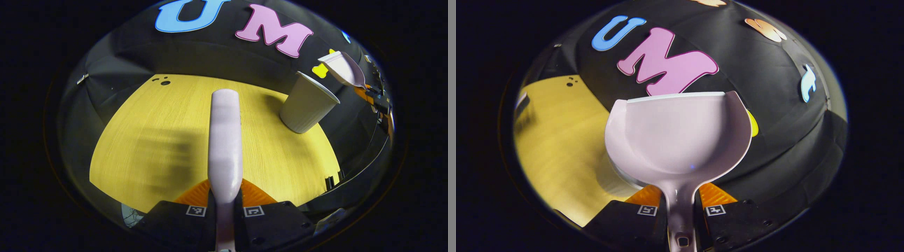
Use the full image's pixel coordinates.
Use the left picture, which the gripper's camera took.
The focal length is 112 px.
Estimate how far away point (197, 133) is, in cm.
32.4
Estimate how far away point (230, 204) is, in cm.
8.7
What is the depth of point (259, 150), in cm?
33.2
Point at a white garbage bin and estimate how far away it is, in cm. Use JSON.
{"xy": [306, 104], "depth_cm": 32.8}
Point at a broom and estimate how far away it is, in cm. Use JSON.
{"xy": [224, 136], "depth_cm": 11.5}
